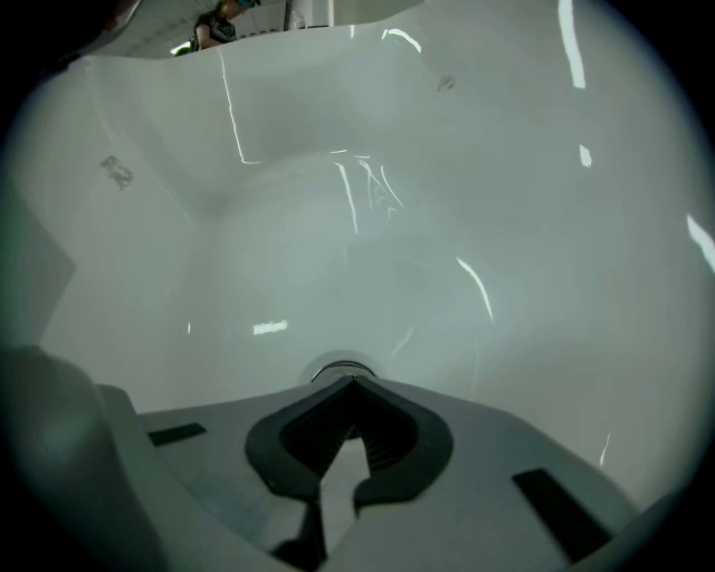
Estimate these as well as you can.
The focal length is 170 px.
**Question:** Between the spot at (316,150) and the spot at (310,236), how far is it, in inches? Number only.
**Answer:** 9.1

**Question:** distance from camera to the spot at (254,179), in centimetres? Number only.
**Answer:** 32.3

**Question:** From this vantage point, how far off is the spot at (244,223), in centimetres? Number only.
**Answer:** 31.3

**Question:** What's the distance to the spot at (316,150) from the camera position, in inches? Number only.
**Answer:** 13.1

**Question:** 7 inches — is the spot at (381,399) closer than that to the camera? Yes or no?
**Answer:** Yes

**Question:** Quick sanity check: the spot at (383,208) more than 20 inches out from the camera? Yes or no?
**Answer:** No

